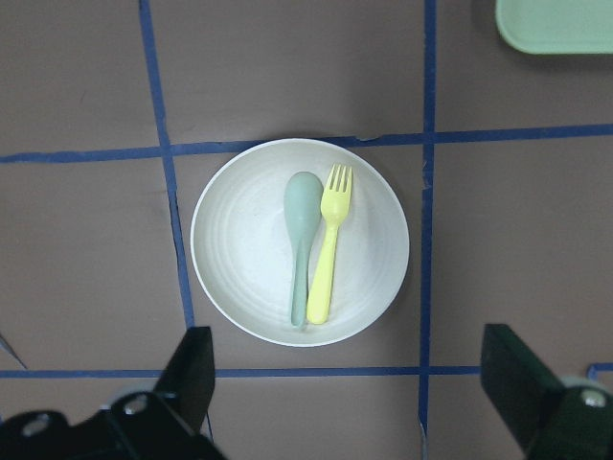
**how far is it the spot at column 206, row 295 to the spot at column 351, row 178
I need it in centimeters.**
roughly 19 centimeters

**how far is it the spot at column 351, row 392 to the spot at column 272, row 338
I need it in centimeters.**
roughly 11 centimeters

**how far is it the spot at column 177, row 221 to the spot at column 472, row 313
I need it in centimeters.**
roughly 30 centimeters

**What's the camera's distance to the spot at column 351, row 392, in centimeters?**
About 48 centimeters from the camera.

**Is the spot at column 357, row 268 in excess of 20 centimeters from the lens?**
Yes.

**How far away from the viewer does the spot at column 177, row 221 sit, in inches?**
Maybe 17 inches.

